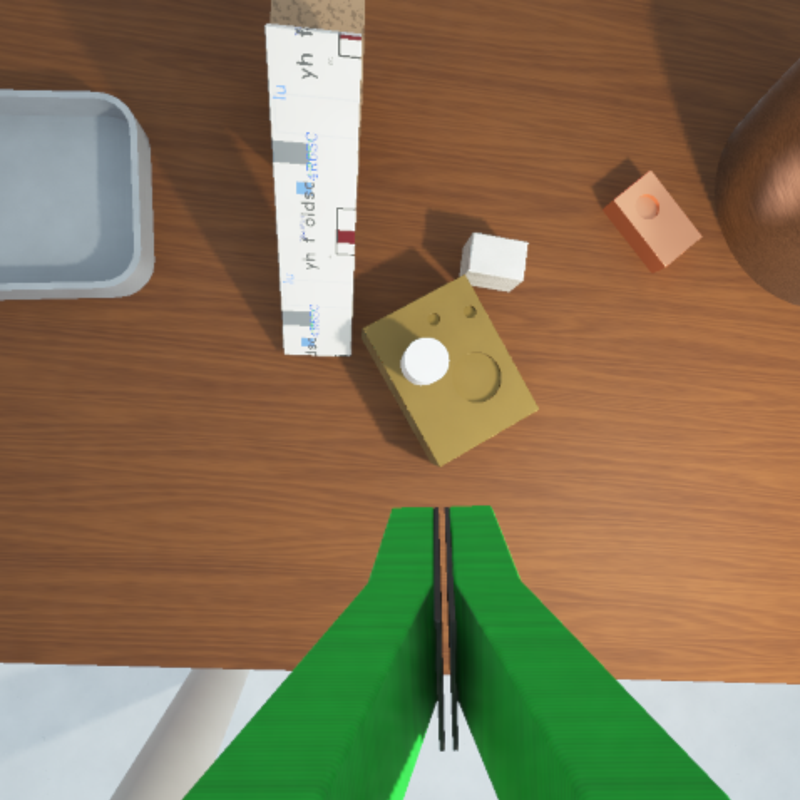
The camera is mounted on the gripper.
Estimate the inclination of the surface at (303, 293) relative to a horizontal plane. 44 degrees
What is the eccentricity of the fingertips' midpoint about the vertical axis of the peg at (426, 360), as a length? 88mm
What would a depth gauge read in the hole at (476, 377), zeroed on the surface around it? 4mm
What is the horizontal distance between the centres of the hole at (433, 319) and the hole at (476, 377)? 60mm
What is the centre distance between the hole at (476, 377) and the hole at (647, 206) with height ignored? 231mm
